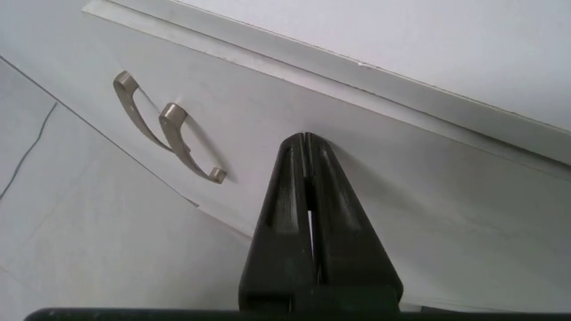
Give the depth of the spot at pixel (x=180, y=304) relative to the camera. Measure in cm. approx. 78.7cm
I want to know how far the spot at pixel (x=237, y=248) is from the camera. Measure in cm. approx. 82.5cm
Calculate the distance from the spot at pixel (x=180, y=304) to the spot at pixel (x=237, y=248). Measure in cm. approx. 20.9cm
